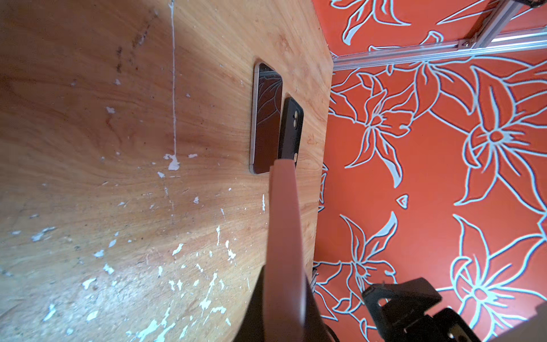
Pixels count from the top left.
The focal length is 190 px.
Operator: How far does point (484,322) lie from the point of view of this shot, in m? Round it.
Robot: 0.52 m
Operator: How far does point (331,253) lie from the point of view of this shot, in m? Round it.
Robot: 0.71 m
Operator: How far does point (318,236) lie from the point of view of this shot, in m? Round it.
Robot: 0.73 m
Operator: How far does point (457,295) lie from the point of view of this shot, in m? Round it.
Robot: 0.55 m
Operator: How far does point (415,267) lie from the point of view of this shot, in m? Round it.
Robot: 0.59 m
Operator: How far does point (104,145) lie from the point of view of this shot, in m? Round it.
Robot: 0.13 m
